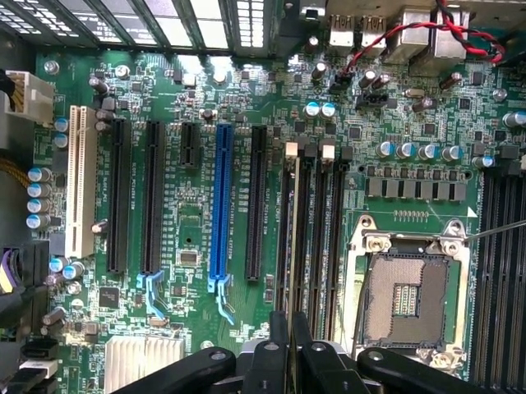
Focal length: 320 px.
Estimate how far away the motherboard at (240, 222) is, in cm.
19.3
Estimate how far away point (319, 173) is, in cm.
19.6
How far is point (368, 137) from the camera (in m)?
0.197
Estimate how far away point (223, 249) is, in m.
0.191
